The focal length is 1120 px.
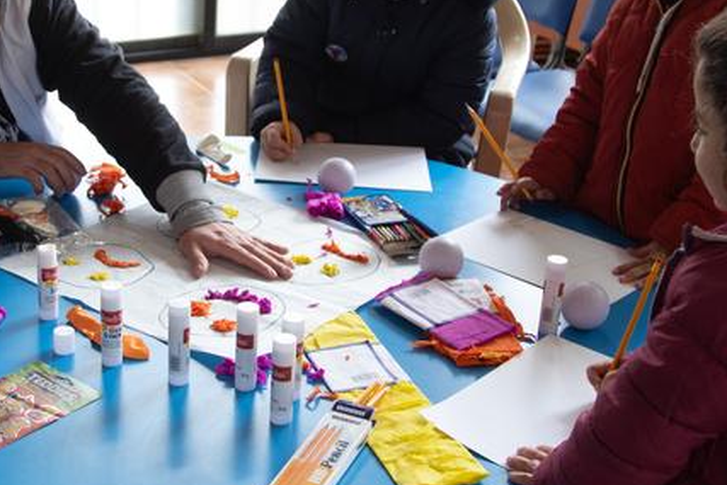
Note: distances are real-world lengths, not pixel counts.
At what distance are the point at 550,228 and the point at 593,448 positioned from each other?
750mm

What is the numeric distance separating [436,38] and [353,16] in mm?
190

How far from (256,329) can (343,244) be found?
477mm

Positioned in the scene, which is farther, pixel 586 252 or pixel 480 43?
pixel 480 43

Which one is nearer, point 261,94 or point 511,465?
point 511,465

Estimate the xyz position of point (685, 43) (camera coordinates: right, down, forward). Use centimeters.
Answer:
(52, -33, 188)

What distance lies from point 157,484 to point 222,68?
3.78 metres

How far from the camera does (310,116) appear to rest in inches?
94.8

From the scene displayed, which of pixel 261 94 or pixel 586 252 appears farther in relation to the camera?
pixel 261 94

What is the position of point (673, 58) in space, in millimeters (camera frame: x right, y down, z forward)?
(509, -306, 1906)

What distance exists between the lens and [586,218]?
6.52 feet

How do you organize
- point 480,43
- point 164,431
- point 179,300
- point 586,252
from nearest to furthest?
point 164,431
point 179,300
point 586,252
point 480,43

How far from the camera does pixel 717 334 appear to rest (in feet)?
3.82

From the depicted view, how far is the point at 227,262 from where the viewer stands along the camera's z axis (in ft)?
5.55

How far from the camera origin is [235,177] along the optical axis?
2013 millimetres

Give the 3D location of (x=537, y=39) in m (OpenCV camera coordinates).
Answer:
(0.56, -0.66, 3.70)

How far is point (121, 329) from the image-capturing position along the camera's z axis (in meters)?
1.44

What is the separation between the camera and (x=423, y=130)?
235cm

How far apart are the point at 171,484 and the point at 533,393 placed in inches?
18.8

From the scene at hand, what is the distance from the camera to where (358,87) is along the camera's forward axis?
2.47 m

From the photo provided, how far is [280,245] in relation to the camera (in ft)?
5.72

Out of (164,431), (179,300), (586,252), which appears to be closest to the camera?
(164,431)

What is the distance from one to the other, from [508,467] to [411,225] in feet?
2.00
